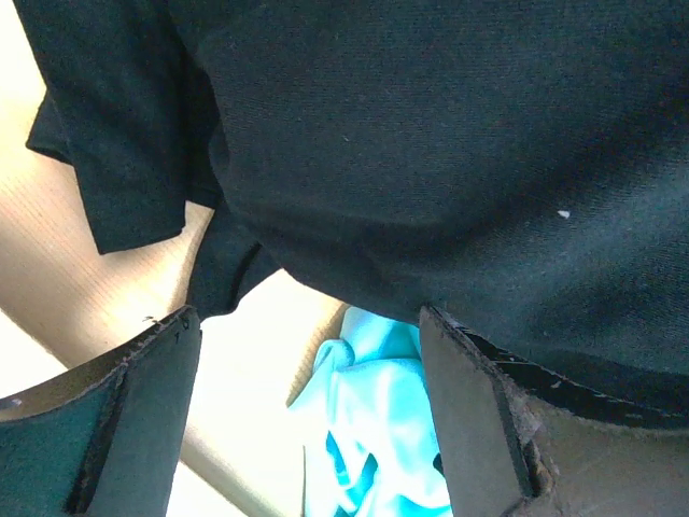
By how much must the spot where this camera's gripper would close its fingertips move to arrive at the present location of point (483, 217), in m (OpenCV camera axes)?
(0.044, -0.029, -0.035)

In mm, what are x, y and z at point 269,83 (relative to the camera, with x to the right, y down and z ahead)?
(-19, -43, 113)

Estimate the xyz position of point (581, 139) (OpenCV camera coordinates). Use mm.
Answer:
(46, -23, 93)

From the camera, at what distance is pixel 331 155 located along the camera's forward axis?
11.5cm

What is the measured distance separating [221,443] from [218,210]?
117 mm

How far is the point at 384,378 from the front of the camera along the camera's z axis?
23.8 cm

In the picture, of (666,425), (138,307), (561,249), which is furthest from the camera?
(138,307)

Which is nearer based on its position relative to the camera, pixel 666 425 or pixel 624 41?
pixel 666 425

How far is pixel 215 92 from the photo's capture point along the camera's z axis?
12.6 cm

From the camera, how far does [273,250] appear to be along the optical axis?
7.10 inches

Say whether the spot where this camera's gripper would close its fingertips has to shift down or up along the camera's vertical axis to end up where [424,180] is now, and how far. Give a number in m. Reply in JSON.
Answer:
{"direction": "up", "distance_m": 0.038}

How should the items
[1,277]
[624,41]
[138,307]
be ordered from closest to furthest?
1. [624,41]
2. [1,277]
3. [138,307]

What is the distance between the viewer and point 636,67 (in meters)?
0.08

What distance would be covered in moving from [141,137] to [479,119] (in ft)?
0.49

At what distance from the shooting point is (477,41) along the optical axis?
88 mm

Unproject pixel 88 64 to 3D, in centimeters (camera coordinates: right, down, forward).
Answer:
(-10.4, -7.9, 18.0)

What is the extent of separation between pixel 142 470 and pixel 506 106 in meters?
0.10

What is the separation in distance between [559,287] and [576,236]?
40 millimetres

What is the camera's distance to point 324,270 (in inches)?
6.62

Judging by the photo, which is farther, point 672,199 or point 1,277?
point 1,277

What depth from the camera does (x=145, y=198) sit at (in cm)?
19.1

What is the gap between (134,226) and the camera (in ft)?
0.62

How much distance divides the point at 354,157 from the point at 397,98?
1.9 cm

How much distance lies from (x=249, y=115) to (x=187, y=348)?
66 mm

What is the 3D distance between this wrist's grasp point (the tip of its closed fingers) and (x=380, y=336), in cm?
12.1

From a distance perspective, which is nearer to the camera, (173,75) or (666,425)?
(666,425)

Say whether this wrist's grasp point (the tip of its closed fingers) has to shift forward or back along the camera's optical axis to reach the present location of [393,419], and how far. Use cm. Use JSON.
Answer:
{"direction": "forward", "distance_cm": 7.7}
